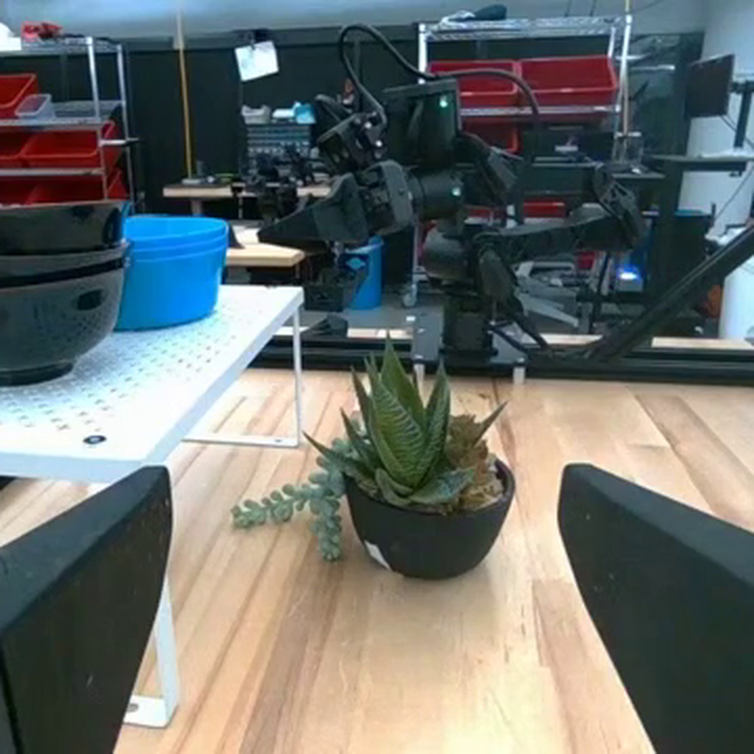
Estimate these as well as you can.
(1) Does the small potted green plant @ [424, 482] appear on the left or right relative to the tool tip?
Solution: Right.
(2) Could you work out how far sideways the hand needs to shift to line up with the blue bowl @ [172, 283]?
Solution: Left 0.102 m.
(3) In the direction the gripper is pointing, how far off is the small potted green plant @ [424, 482]?
Solution: 0.241 m.
(4) How far off is the blue bowl @ [172, 283] from whoever took this picture?
Solution: 0.444 m.
